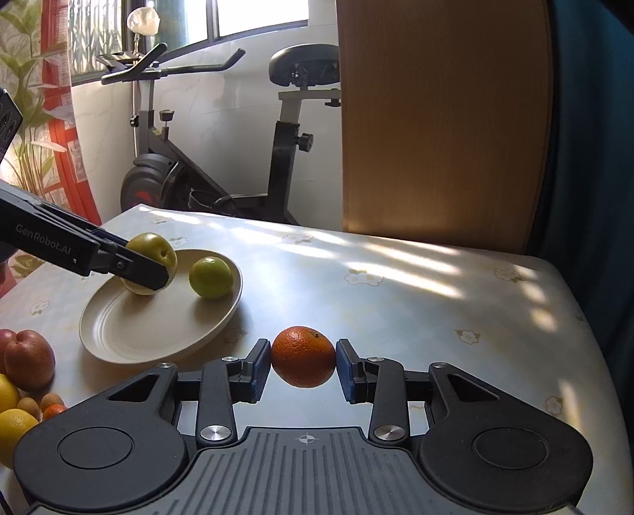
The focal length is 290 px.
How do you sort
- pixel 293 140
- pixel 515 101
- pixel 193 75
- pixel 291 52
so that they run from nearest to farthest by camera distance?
1. pixel 515 101
2. pixel 291 52
3. pixel 293 140
4. pixel 193 75

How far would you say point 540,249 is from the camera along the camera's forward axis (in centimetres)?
37.3

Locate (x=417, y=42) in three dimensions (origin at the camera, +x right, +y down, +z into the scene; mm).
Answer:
(151, -316, 282)

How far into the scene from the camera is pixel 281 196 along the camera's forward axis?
0.865m

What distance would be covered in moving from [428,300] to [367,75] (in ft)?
1.028

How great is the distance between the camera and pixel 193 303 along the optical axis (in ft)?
1.035

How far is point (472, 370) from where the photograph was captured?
220 millimetres

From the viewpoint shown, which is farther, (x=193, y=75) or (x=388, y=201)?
(x=193, y=75)

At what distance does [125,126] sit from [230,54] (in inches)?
25.12

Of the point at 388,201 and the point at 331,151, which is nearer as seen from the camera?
the point at 388,201

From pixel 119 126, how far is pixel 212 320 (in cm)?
135.9

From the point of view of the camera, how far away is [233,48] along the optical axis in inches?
34.53

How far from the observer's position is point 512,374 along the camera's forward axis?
0.208m

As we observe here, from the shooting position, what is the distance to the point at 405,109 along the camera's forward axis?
349mm

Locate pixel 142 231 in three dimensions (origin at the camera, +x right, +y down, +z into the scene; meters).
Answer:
(-0.316, -0.090, 0.512)

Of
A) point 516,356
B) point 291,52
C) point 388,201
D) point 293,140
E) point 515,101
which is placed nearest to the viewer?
point 516,356

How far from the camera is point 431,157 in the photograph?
0.376 m

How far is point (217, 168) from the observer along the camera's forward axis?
1.216 meters

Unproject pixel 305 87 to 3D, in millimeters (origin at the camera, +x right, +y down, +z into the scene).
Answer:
(2, -498, 663)

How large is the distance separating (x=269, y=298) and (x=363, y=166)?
25.1 cm

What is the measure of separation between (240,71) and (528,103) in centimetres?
103.9

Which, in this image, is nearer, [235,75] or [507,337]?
[507,337]

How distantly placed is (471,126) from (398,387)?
15.83 inches
